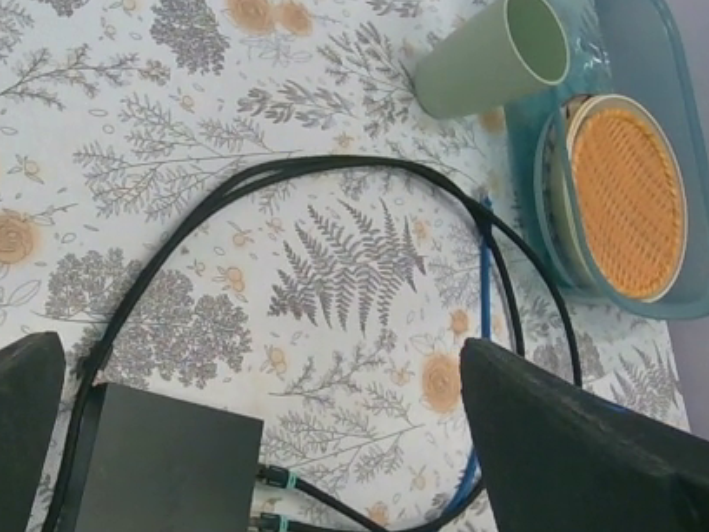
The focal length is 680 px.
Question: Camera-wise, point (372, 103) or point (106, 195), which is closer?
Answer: point (106, 195)

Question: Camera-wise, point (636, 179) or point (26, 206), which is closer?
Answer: point (26, 206)

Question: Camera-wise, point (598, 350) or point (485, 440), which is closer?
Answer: point (485, 440)

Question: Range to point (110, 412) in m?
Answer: roughly 0.336m

